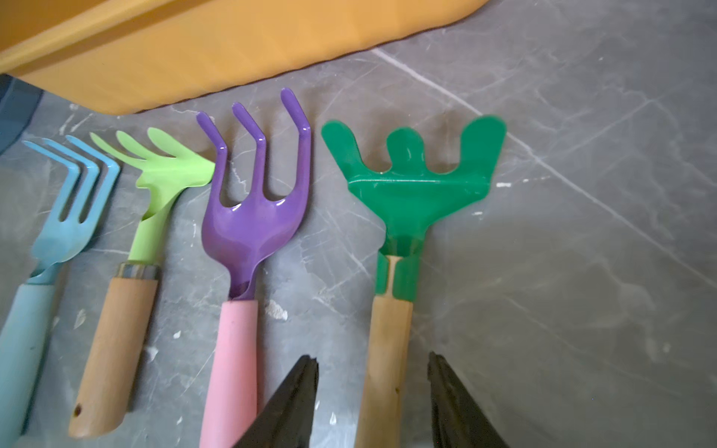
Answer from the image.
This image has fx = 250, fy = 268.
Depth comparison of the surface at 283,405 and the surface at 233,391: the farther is the surface at 233,391.
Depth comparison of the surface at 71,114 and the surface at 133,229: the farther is the surface at 71,114.
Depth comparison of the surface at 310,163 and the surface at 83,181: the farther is the surface at 83,181.
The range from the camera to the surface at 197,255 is 16.7 centimeters.
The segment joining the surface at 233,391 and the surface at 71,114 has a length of 31.8 centimeters.
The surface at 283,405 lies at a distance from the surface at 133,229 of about 20.0 centimeters.
